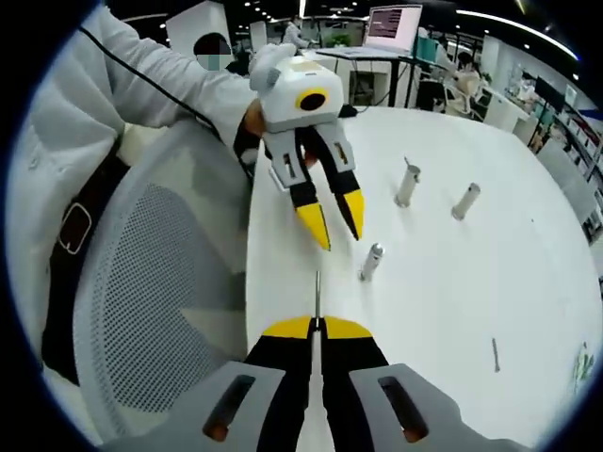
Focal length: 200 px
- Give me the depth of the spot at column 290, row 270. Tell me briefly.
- Estimated at 227 mm.
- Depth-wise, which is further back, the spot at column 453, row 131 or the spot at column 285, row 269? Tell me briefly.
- the spot at column 453, row 131
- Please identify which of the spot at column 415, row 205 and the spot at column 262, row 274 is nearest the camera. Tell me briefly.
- The spot at column 262, row 274 is closest.
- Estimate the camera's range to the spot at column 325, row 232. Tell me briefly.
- Approximately 182 mm.
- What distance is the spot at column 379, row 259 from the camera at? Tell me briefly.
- Looks like 168 mm.
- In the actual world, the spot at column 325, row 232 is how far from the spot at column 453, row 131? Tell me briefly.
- Just about 560 mm.
